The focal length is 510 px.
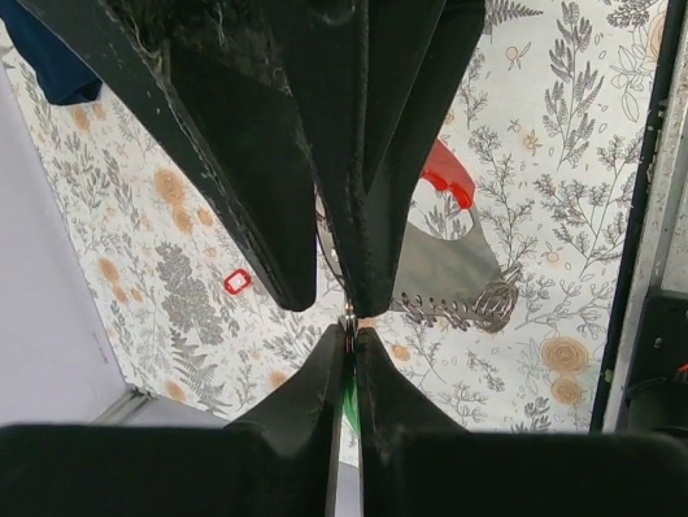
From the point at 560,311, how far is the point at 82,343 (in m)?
0.717

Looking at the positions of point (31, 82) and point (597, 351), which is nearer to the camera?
point (597, 351)

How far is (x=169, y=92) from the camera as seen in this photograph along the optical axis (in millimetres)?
89

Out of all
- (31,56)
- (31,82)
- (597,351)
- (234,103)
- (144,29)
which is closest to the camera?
(144,29)

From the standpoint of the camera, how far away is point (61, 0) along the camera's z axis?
0.260 feet

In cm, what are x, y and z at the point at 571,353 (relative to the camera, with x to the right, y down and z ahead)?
(19.8, 8.3, 43.2)

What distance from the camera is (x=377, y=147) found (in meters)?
0.102

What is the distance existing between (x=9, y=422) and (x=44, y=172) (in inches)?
14.14

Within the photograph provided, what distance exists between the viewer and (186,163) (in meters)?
0.102

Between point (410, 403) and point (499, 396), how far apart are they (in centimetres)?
44.2

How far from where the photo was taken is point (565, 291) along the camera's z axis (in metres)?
0.409

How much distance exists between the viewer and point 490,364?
0.478 metres

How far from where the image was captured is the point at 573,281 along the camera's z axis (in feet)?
1.317

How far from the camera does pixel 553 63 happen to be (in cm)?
33.9

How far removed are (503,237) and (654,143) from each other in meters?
0.127

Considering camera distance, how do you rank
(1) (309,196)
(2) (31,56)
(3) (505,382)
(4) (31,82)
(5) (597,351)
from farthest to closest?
1. (4) (31,82)
2. (2) (31,56)
3. (3) (505,382)
4. (5) (597,351)
5. (1) (309,196)

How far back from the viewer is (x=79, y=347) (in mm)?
801

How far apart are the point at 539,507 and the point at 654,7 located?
1.187 ft

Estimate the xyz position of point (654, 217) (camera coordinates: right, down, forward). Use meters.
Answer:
(0.221, -0.029, 0.351)

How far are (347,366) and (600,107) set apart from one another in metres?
0.310

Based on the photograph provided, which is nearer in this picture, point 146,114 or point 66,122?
point 146,114

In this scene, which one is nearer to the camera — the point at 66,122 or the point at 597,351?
the point at 597,351

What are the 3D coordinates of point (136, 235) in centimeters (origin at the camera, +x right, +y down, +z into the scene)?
(-26.5, -2.9, 65.2)
